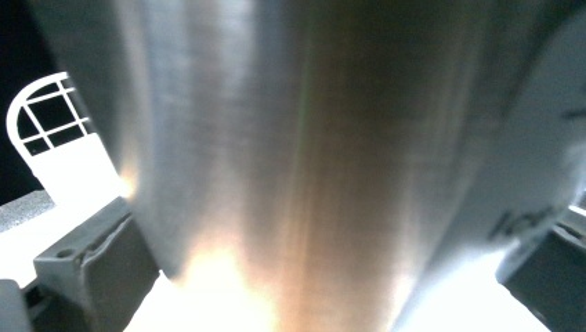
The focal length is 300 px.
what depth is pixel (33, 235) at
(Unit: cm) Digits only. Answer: 42.2
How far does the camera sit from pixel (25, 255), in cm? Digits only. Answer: 39.6
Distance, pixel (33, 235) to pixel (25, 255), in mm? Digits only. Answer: 34
